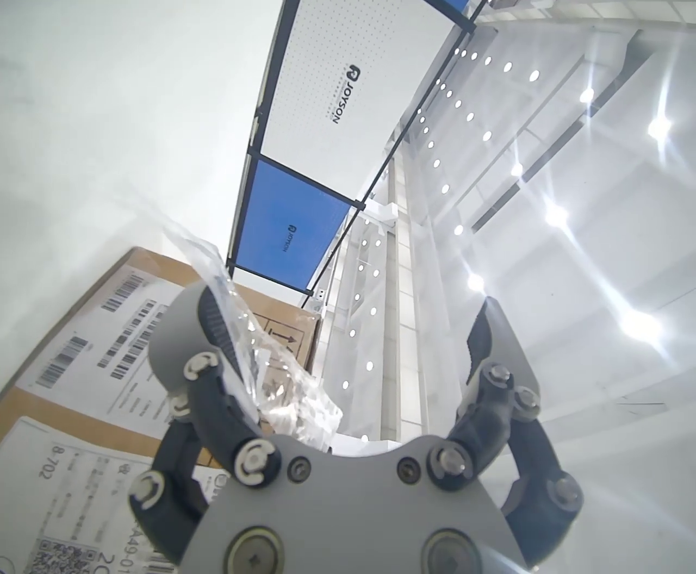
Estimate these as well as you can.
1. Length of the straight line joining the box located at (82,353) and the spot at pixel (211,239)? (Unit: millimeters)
263 millimetres.
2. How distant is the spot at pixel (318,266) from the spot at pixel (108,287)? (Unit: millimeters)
2952 millimetres.
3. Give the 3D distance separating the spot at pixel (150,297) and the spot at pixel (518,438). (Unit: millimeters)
230 millimetres.
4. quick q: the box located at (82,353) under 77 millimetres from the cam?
No.
